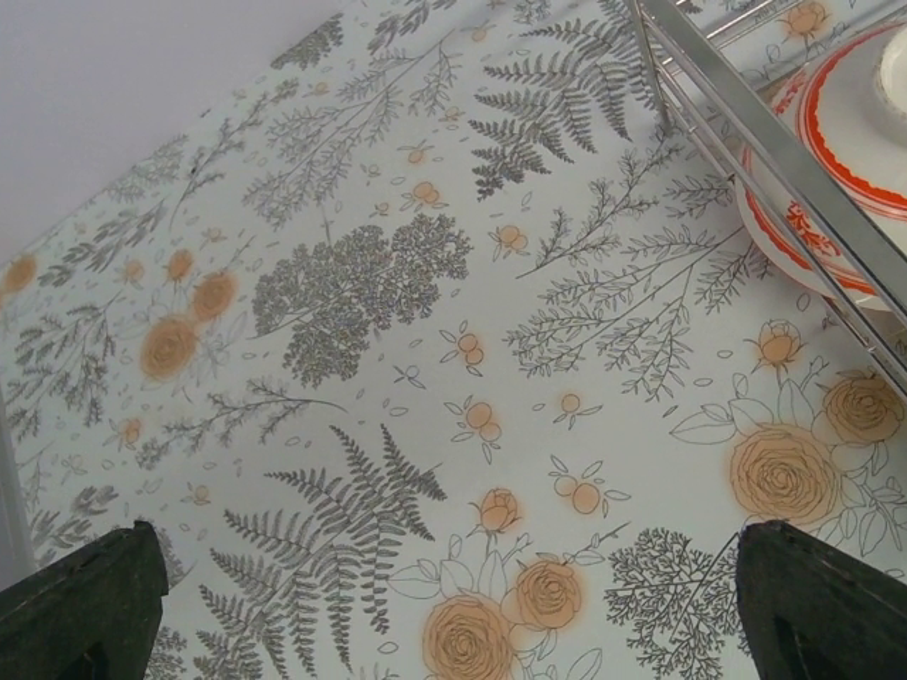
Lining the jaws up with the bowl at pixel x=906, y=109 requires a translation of 143mm right and 56mm up.
